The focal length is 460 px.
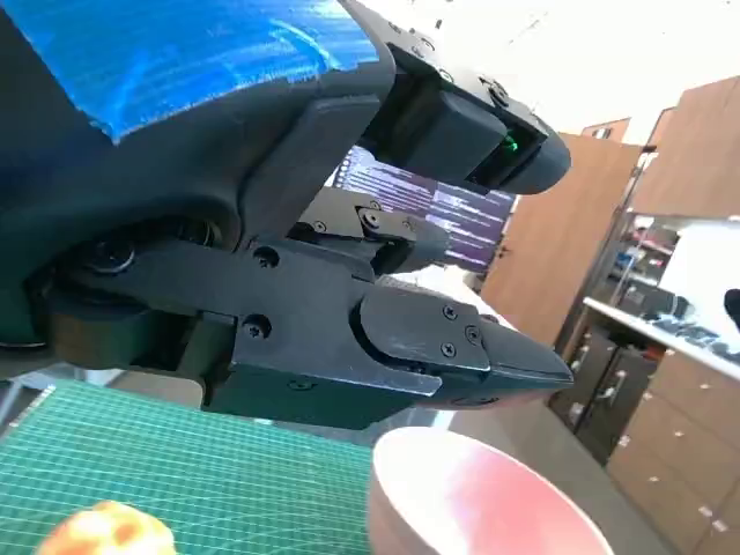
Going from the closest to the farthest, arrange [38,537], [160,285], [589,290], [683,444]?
[160,285] → [38,537] → [683,444] → [589,290]

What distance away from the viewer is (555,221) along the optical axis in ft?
11.89

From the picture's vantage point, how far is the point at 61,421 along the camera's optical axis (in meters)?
0.39

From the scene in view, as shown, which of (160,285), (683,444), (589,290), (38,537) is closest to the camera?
(160,285)

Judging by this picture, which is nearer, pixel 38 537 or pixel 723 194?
pixel 38 537

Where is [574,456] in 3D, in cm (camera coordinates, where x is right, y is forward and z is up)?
(114.5, 250.9, -98.0)

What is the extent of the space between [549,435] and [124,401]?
2.72m

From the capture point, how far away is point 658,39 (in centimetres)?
303.2

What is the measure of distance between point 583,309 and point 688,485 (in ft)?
4.83

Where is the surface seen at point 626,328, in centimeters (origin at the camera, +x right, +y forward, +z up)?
(160.6, 280.7, -30.3)

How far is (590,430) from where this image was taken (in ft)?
8.71

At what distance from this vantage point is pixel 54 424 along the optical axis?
387 millimetres

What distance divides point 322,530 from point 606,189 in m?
3.60

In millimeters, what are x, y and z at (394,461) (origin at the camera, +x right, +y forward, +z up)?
(23, 390, -157)

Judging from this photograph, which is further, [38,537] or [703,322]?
[703,322]

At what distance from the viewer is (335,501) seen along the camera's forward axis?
0.43 m

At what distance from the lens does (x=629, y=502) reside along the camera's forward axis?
2184 millimetres

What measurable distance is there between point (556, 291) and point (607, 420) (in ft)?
3.78

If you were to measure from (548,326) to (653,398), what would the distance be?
116.2 centimetres

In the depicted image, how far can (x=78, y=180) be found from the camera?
0.171ft

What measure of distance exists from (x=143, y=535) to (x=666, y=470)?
2443 millimetres

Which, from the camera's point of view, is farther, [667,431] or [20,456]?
[667,431]

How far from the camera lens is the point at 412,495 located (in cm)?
41.0
